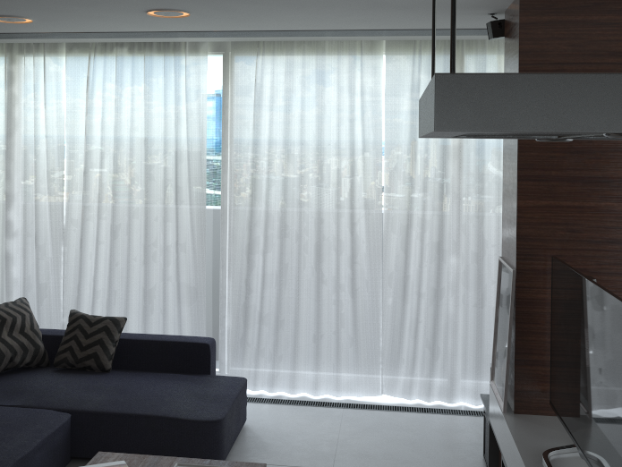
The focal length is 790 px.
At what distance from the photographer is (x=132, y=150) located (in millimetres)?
5834

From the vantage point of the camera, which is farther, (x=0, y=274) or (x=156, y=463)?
(x=0, y=274)

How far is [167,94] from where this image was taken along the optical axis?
5766 millimetres

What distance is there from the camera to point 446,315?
5.71 meters

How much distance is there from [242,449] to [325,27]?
2.62 metres

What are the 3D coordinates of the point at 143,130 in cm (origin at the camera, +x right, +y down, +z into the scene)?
(-126, -77, 585)

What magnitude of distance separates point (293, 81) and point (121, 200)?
158 centimetres

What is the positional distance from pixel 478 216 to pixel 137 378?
253cm

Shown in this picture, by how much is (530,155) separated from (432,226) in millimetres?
1833

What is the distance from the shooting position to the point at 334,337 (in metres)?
5.79

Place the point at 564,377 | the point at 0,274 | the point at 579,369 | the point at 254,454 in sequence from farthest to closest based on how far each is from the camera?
the point at 0,274 → the point at 254,454 → the point at 564,377 → the point at 579,369

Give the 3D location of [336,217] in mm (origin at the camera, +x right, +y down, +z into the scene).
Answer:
(184, -115, 5684)

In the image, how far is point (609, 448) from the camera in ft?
9.43

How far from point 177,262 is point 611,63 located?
3.34 meters

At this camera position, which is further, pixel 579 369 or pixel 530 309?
pixel 530 309

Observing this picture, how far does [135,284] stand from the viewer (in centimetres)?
597

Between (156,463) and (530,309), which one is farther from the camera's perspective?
(530,309)

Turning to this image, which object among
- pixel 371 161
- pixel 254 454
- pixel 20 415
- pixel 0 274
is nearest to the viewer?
pixel 20 415

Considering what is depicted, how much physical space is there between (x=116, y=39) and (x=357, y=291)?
98.3 inches

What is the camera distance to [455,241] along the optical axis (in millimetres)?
5624

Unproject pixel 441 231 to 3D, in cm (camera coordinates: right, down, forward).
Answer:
(91, -2, 559)

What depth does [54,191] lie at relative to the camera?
19.5 feet

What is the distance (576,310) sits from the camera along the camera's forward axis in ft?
11.0
